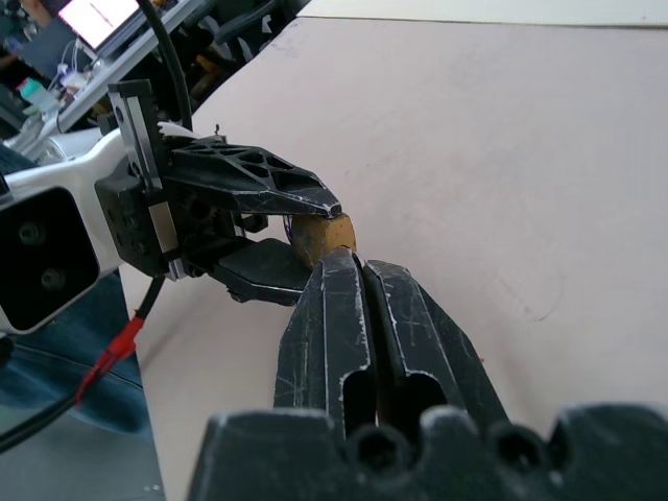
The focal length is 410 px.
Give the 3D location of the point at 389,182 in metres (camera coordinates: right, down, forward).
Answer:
(0.042, -0.047, 0.287)

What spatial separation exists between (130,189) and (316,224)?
6.4 cm

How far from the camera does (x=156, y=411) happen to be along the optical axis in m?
0.27

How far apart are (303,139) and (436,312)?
1.114 feet

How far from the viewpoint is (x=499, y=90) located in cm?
28.4

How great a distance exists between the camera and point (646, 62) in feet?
0.76

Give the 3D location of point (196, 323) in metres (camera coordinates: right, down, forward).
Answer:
(-0.097, 0.054, 0.302)

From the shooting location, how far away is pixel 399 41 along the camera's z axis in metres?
0.41

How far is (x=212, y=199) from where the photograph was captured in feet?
0.45

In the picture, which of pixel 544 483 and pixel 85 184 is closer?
pixel 544 483

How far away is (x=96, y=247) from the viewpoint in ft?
0.48

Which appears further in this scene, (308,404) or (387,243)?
(387,243)

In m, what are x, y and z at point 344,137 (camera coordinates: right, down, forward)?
(0.014, -0.096, 0.352)

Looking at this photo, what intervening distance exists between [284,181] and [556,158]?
0.562 ft

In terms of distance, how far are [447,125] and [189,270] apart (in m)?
0.21

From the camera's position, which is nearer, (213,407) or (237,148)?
(237,148)

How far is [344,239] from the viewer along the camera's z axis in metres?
0.13

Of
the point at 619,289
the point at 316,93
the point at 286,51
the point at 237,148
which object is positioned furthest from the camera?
the point at 286,51

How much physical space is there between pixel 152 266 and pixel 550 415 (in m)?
0.16

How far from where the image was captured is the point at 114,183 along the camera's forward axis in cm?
14.0

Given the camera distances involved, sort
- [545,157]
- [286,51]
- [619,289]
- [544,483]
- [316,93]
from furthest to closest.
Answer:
1. [286,51]
2. [316,93]
3. [545,157]
4. [619,289]
5. [544,483]

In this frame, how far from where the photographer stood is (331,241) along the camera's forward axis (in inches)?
5.06
